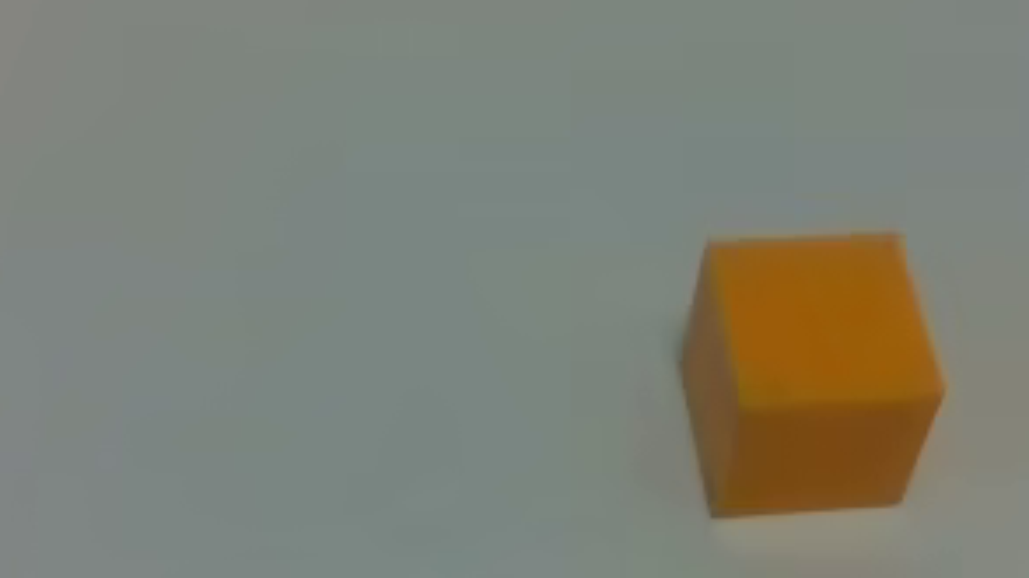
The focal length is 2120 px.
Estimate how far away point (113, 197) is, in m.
0.455
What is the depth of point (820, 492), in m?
0.416
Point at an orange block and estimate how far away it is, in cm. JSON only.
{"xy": [806, 362], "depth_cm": 39.3}
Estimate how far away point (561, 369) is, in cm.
43.9
